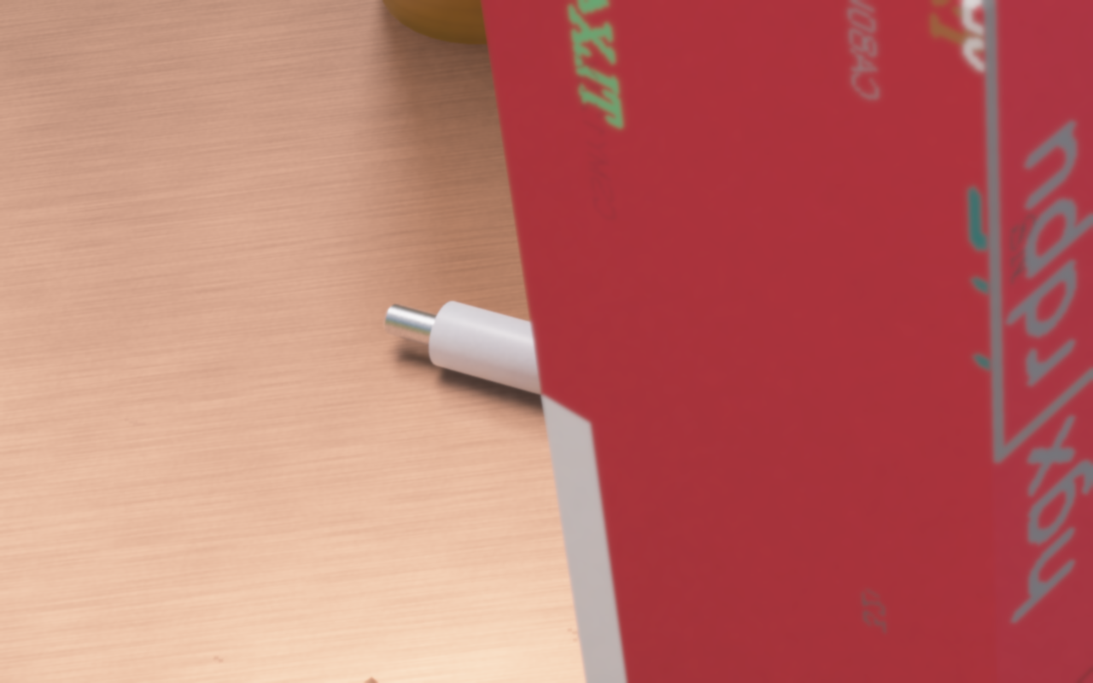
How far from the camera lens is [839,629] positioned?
357 mm

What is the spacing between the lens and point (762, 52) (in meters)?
0.31

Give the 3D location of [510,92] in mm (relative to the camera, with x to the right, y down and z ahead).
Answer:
(-4, -26, 342)

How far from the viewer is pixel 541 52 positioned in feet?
1.09

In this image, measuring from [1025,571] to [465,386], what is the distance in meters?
0.23

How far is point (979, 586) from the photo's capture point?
33.2 cm

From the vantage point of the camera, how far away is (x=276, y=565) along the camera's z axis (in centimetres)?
52.4

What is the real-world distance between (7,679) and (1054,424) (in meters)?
0.24

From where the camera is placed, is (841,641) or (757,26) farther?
(841,641)

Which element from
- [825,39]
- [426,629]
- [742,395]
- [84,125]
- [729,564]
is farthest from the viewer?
[84,125]

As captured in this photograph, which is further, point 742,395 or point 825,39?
point 742,395

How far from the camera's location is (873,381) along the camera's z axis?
0.32 metres

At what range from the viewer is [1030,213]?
30.2 cm

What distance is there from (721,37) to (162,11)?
13.40 inches

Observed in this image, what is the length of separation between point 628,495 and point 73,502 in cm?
18.7

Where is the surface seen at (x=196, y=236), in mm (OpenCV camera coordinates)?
(-63, -19, 585)

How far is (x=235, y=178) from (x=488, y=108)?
1.91 inches

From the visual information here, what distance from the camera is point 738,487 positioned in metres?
0.35

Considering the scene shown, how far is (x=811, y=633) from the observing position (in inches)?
14.24

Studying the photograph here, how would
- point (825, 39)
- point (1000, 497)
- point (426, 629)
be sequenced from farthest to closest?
point (426, 629) → point (1000, 497) → point (825, 39)

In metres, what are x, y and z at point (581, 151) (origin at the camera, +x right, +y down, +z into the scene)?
(0.004, -0.020, 0.339)

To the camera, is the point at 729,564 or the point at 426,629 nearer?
the point at 729,564

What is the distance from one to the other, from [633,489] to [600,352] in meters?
0.02
